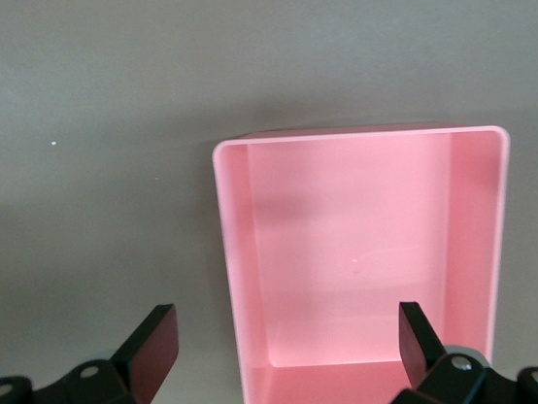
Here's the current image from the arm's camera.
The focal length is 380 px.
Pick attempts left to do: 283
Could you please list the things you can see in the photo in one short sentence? There is a pink bin on a plain grey surface, with two black gripper fingers at the bottom edge.
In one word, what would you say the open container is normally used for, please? Storage
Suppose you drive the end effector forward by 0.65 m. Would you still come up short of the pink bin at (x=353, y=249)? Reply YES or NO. NO
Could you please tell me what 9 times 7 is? It is 63.
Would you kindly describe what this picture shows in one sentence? The picture looks down at an empty pink rectangular bin on a smooth grey surface, with the black fingers of a gripper reaching in from the bottom.
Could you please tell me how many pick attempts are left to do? There are 283 pick attempts left to do.
